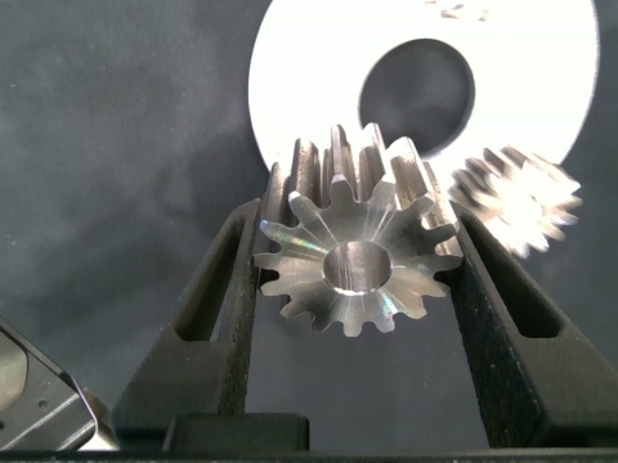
the surface at (505, 434) distance from lens: 0.078 m
the surface at (402, 68) or the smaller gear at (355, 264) in front: the smaller gear at (355, 264)
which farther the surface at (160, 344) vs the white disc at (304, 77): the white disc at (304, 77)
camera depth of the surface at (112, 364): 0.251 m
camera-to-surface at (605, 342) distance: 0.241 m
depth reading for the surface at (363, 35): 0.163 m
